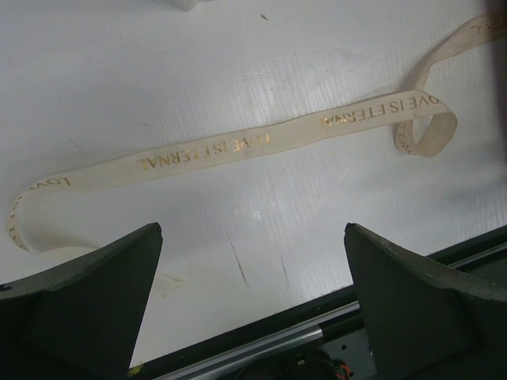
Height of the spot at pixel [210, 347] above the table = 0.0 cm
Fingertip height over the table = 13.3 cm
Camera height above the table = 27.1 cm
